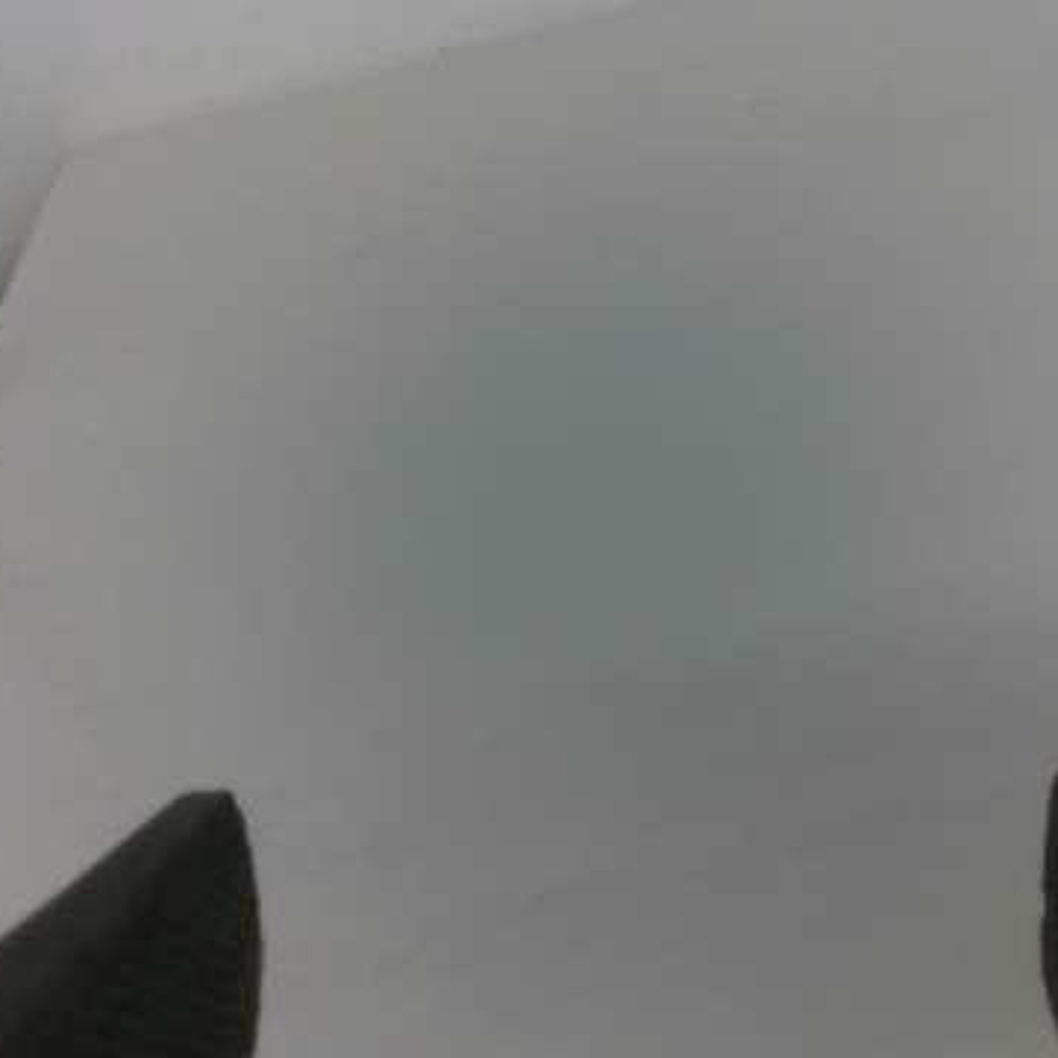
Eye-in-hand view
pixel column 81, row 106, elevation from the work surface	1.7 centimetres
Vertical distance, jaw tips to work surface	11.7 centimetres
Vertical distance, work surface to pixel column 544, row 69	0.0 centimetres
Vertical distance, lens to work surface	21.6 centimetres
